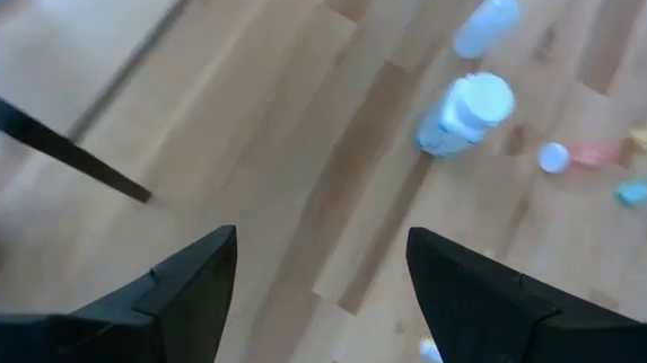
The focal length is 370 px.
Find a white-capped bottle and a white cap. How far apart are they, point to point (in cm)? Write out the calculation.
White-capped bottle: at (492, 19), depth ≈ 32.3 cm
White cap: at (553, 151), depth ≈ 34.2 cm
Offset in the image plane ≈ 13.5 cm
Depth offset = 34.2 - 32.3 = 1.9 cm
Distance = √(offset in the image plane² + depth offset²) = √(13.5² + 1.9²) = 13.6 cm
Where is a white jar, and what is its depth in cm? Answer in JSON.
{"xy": [475, 106], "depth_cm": 26.9}
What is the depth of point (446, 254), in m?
0.085
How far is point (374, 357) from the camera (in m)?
0.310
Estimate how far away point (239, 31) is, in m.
0.355
